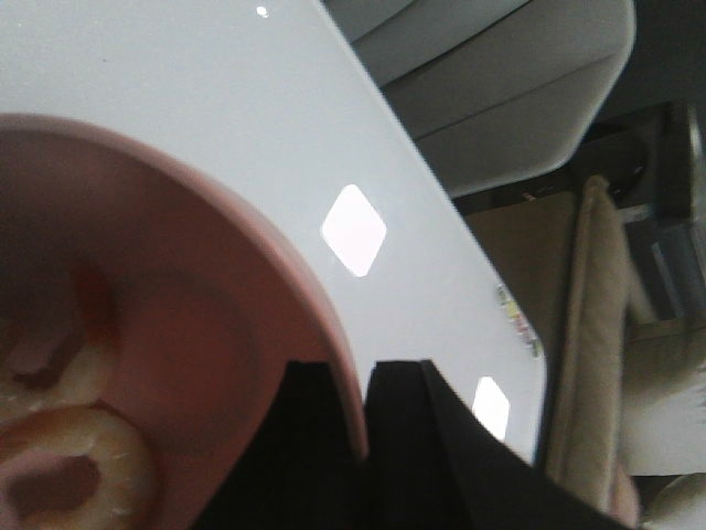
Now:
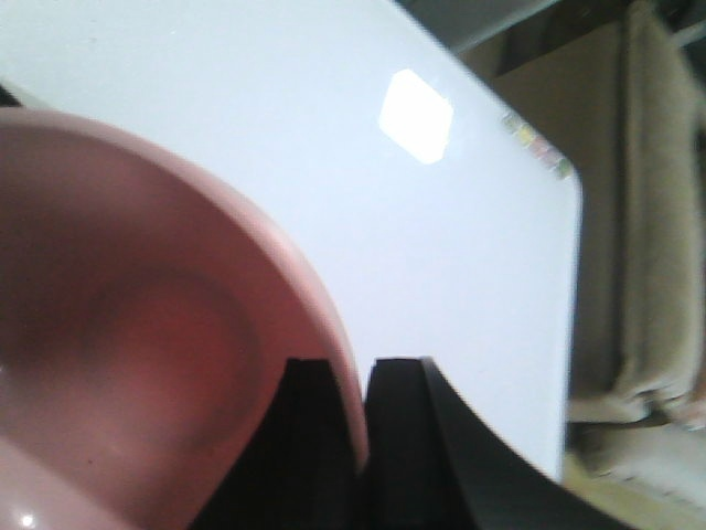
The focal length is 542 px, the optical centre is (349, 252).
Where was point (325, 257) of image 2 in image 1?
hidden
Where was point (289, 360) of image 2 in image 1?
on the gripper
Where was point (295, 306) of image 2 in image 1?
moved
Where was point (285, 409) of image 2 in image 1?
on the gripper
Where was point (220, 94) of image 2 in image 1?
hidden
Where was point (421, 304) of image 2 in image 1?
hidden
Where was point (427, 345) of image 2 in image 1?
out of view
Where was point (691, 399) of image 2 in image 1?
out of view
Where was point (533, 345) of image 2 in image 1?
out of view
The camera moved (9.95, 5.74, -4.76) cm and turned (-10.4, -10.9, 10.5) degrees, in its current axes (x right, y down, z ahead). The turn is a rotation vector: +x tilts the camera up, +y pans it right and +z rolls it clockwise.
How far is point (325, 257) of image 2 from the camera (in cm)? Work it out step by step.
Match in image 1: hidden, so can't triangulate
Depth by eye ≈ 47.1 cm
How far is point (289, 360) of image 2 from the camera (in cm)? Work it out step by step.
Match in image 1: it moves with the camera, so can't triangulate
Depth by eye ≈ 11.7 cm
